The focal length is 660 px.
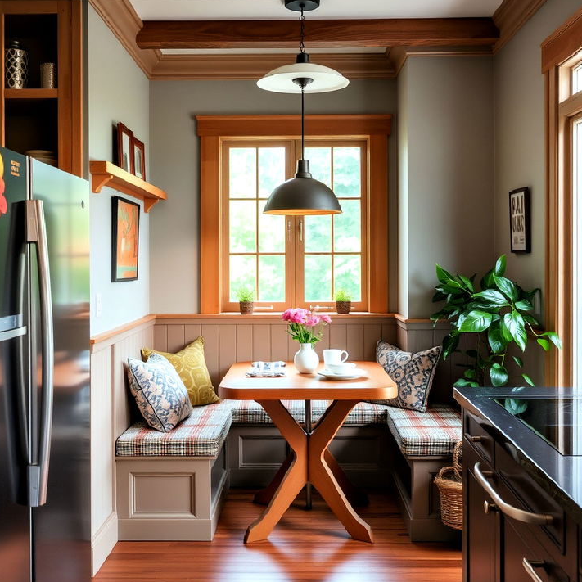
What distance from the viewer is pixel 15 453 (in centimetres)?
189

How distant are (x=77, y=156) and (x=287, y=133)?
6.11ft

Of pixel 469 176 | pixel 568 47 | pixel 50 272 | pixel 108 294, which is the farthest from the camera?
pixel 469 176

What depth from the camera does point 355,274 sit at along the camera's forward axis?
185 inches

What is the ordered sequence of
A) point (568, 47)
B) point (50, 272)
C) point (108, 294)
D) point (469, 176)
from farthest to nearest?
point (469, 176)
point (108, 294)
point (568, 47)
point (50, 272)

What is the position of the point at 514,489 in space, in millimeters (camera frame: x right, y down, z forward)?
(539, 478, 1585)

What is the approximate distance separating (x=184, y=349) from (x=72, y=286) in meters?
2.07

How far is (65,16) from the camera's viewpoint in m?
3.07

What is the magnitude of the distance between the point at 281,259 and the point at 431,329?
1.19 metres

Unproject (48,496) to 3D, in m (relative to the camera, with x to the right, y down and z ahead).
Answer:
(-0.79, 0.67, 2.15)

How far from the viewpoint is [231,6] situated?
11.9 ft

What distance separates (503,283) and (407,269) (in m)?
0.89

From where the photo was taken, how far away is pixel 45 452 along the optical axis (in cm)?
201

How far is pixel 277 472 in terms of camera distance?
402 centimetres

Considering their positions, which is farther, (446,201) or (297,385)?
(446,201)

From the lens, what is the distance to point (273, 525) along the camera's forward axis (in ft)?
11.3

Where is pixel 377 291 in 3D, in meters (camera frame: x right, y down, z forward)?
(0.61, 0.01, 4.60)

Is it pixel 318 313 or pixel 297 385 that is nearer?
pixel 297 385

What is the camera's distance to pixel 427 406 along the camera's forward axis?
13.3 ft

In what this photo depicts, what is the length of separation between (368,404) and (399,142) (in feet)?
5.84

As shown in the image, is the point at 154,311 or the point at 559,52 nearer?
the point at 559,52

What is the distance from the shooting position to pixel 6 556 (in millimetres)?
1819

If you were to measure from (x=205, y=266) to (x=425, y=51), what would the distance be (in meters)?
2.01
